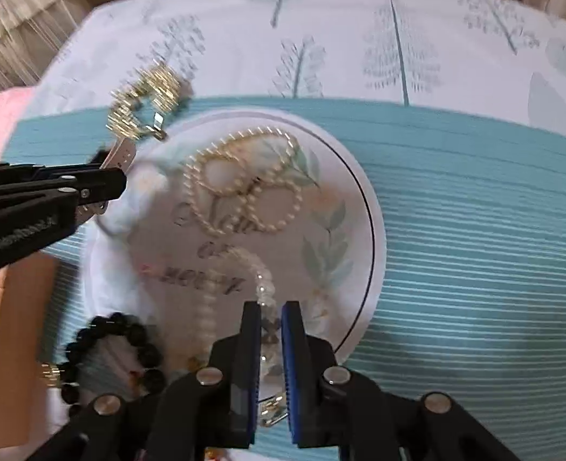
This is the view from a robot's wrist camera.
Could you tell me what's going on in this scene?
Several pieces of beaded jewelry are laid out on and around a pale plate, over a teal and white patterned surface. Black gripper jaws reach in from the bottom, and another black gripper at the left is by a bunched gold-colored piece.

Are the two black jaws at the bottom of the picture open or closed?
They are almost closed, with only a narrow gap between them.

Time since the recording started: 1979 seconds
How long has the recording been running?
1979 seconds

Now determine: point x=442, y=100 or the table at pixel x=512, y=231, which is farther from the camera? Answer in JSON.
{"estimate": "point x=442, y=100"}

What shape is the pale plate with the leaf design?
The plate is round.

